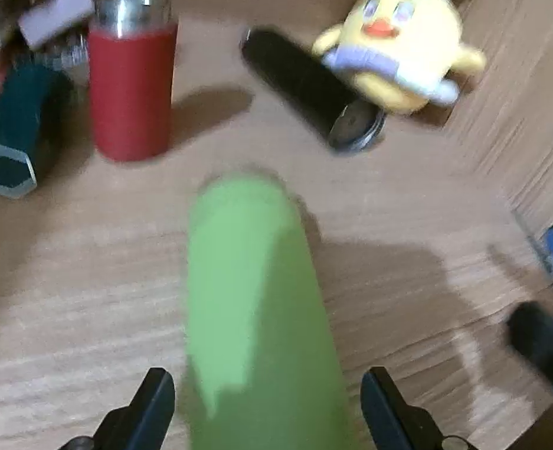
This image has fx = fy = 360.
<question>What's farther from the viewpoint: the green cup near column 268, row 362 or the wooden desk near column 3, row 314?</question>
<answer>The wooden desk.</answer>
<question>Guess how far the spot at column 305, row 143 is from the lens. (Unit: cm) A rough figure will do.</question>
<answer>34 cm.</answer>
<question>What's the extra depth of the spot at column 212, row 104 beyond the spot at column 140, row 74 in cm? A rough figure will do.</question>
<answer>14 cm.</answer>
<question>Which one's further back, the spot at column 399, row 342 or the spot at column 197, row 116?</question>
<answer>The spot at column 197, row 116.</answer>
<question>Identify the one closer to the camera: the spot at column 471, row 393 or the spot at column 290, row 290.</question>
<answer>The spot at column 290, row 290.</answer>
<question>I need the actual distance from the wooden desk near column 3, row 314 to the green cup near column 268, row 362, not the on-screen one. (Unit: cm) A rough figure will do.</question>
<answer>16 cm.</answer>
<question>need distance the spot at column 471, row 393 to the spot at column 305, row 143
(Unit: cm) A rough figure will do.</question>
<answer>26 cm.</answer>
